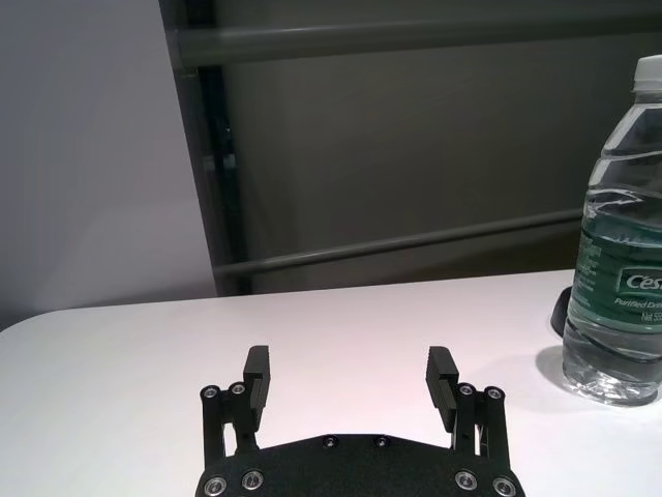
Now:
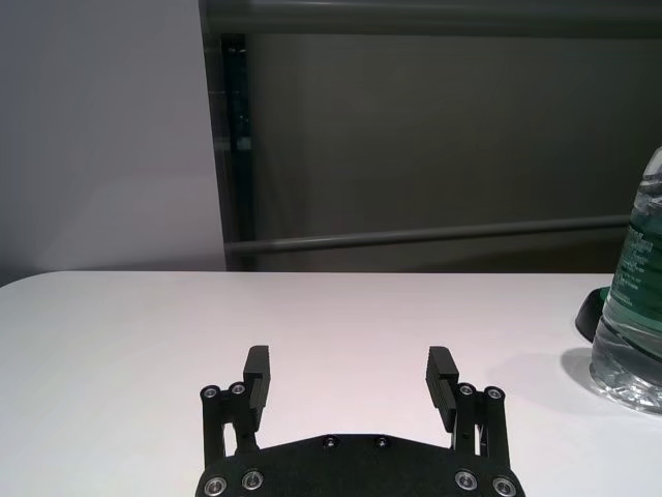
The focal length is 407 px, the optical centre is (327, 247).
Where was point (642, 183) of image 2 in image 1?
[588, 192]
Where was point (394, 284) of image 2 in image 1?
[379, 296]
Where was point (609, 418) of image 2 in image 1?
[581, 413]
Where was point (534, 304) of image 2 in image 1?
[513, 306]
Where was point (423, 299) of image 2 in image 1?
[407, 310]
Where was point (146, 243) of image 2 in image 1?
[137, 276]
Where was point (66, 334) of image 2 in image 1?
[65, 373]
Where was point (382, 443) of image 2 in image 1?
on the gripper
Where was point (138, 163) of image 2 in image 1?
[123, 200]
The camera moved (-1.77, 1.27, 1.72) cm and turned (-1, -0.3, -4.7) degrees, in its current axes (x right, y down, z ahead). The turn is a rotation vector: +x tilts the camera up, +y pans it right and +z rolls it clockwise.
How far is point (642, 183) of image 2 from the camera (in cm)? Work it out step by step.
In image 1: (588, 192)
Lens distortion: small
Corrected for the turn = (588, 192) rotated by (1, 0.3, 4.7) degrees = (596, 206)
Disparity in x = 596 - 642 = -46 px
Pixels from centre = 596 - 327 = 269 px
Depth = (focal length * move right - pixels from centre * move ahead) / disparity = (407 * (-1.77) - 269 * 1.72) / (-46) = (-720.39 - 462.68) / (-46) = -1183.07 / (-46) = 25.7 cm
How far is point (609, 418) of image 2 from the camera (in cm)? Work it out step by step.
In image 1: (581, 413)
Lens distortion: small
Corrected for the turn = (581, 413) rotated by (1, 0.3, 4.7) degrees = (568, 425)
Disparity in x = 568 - 609 = -41 px
Pixels from centre = 568 - 327 = 241 px
Depth = (focal length * move right - pixels from centre * move ahead) / disparity = (407 * (-1.77) - 241 * 1.72) / (-41) = (-720.39 - 414.52) / (-41) = -1134.91 / (-41) = 27.7 cm
